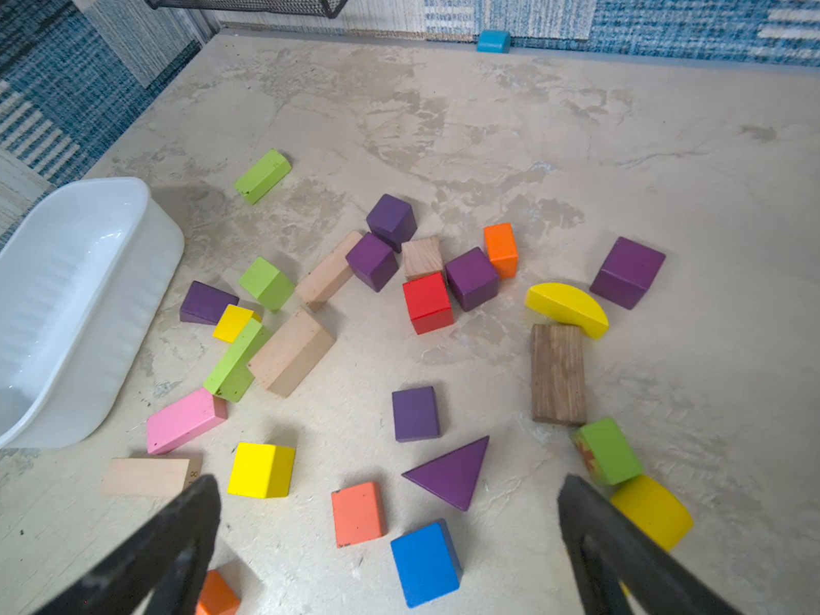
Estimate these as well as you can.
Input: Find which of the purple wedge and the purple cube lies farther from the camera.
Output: The purple cube.
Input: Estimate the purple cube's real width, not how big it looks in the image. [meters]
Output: 0.030 m.
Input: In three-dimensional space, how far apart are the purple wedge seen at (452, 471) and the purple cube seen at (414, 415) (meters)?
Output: 0.043 m.
